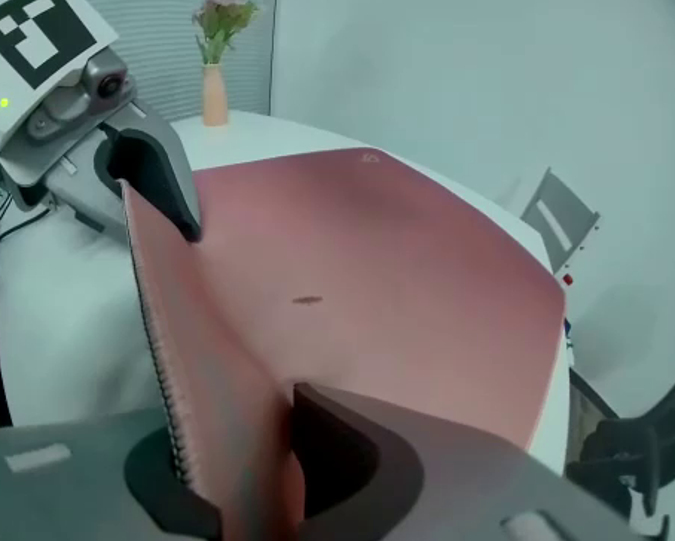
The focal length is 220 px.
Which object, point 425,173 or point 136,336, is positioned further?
point 425,173

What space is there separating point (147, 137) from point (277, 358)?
16.7cm

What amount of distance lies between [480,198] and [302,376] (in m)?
0.42

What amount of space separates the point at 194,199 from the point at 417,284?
175mm

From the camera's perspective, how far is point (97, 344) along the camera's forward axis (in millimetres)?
83

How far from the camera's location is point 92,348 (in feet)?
0.26

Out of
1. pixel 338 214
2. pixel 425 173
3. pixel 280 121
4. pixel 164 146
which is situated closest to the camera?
pixel 164 146

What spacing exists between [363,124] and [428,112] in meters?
0.28

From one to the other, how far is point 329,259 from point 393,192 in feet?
0.49

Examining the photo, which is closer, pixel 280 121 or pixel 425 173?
pixel 425 173

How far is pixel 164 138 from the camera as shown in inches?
4.51

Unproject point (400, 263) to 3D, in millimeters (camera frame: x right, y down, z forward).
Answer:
(49, -5, 177)

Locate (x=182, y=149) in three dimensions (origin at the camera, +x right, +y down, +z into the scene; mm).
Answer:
(-110, -92, 129)

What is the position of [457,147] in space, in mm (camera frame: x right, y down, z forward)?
(526, -513, 877)

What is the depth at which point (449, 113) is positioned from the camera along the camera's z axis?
0.81 metres

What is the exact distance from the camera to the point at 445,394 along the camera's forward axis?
119mm

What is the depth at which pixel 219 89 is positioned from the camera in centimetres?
34.5

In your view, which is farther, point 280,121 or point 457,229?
point 280,121

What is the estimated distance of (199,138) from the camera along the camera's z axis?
1.066 feet

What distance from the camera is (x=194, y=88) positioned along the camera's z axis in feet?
1.91

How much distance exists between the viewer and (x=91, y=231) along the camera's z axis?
13.5 cm

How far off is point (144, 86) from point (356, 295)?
2.976 feet

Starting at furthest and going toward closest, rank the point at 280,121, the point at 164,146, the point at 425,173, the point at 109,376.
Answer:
the point at 280,121, the point at 425,173, the point at 164,146, the point at 109,376
